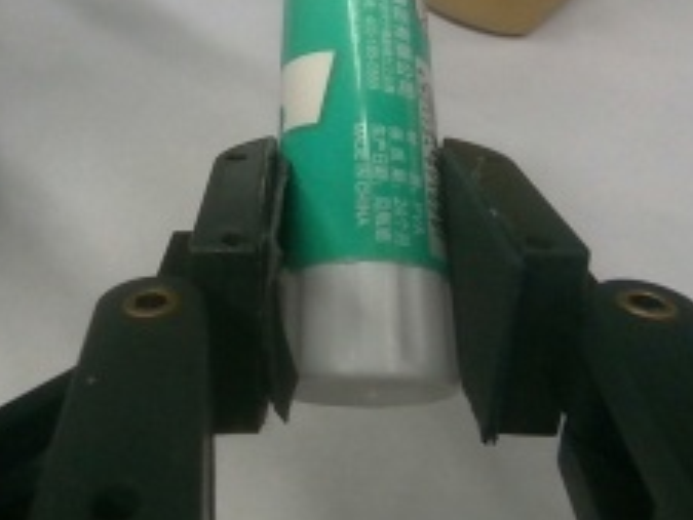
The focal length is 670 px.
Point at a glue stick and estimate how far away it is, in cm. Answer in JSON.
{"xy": [368, 300], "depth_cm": 7.4}
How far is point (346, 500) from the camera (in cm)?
15.9
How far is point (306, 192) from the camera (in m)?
0.08
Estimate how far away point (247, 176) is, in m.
0.08
